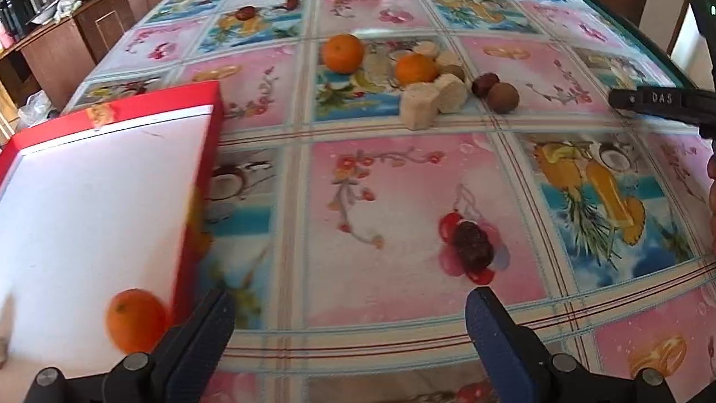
Q1. For my lab report, what is the width of the pale rough chunk near column 419, row 99? [meters] Reply in plain English.
A1. The width of the pale rough chunk near column 419, row 99 is 0.025 m.

Q2. If I'm looking through this camera, how far away is the orange near column 136, row 316? [meters] Reply in plain English.
A2. The range from the camera to the orange near column 136, row 316 is 0.127 m.

